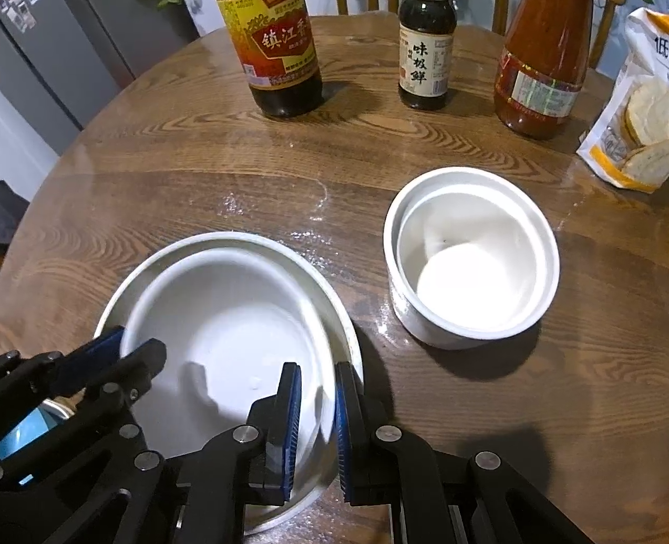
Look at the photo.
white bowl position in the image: x=227, y=328
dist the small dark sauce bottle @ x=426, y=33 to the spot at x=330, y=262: 7.3 inches.
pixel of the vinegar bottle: x=269, y=33
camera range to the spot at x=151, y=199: 9.8 inches.
